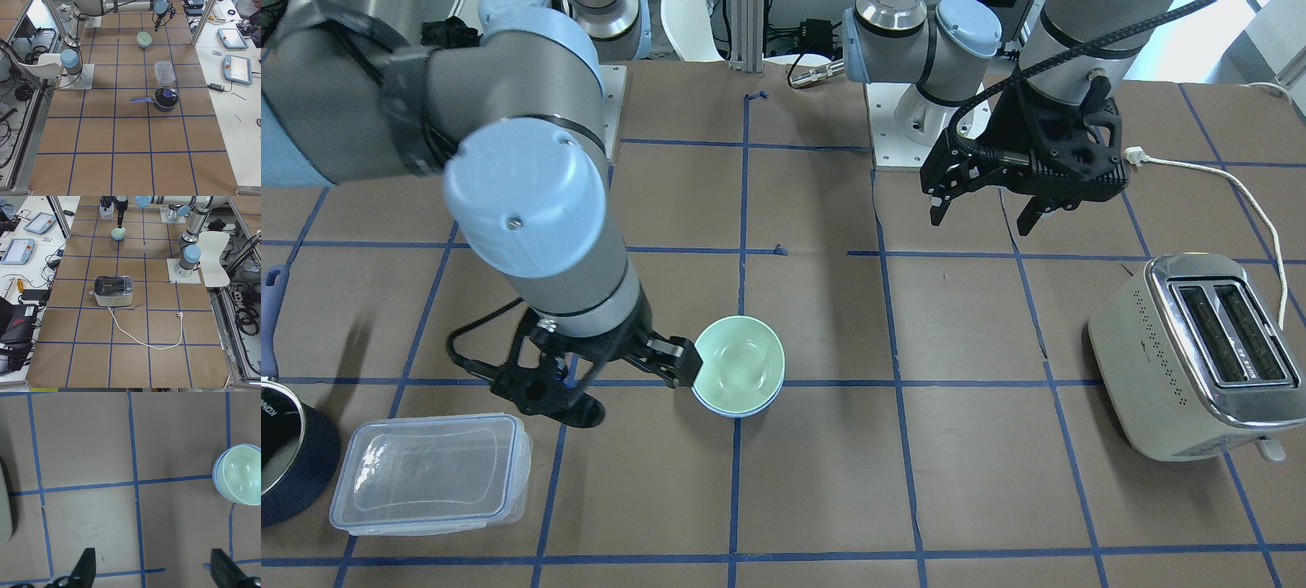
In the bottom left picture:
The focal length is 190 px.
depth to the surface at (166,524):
0.501 m
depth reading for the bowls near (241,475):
0.473 m
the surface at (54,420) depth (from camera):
0.470 m
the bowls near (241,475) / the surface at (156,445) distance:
0.226 m
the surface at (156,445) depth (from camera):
0.479 m
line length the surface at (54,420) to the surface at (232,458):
0.448 m
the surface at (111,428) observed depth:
0.473 m
